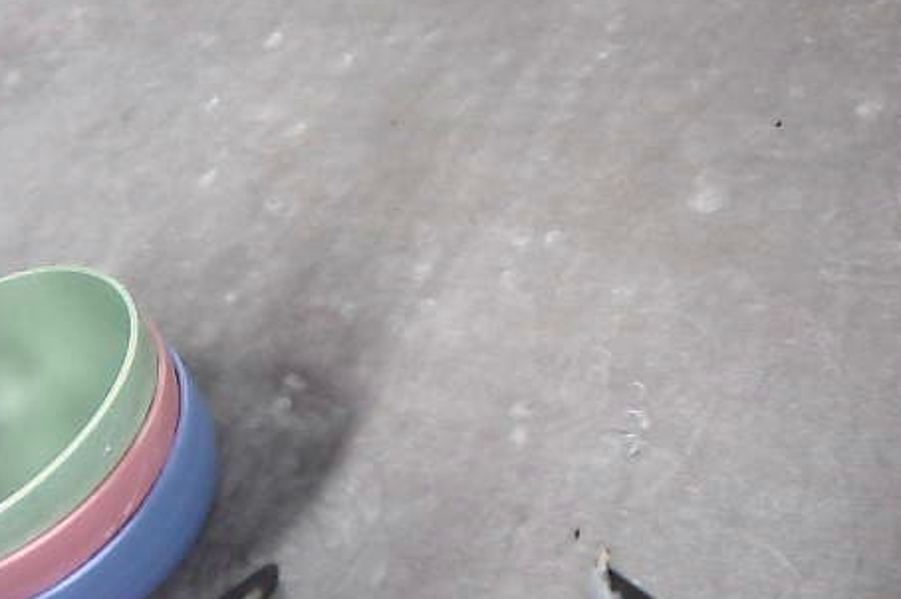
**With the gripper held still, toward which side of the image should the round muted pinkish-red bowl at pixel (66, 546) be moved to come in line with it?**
right

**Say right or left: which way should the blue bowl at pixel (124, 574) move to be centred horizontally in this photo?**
right

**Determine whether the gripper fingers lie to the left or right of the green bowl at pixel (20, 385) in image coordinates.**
right

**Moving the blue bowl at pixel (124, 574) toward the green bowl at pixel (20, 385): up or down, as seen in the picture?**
up

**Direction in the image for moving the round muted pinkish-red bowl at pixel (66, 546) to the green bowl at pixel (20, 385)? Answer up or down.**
up

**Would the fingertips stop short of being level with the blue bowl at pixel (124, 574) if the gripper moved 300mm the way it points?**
No.

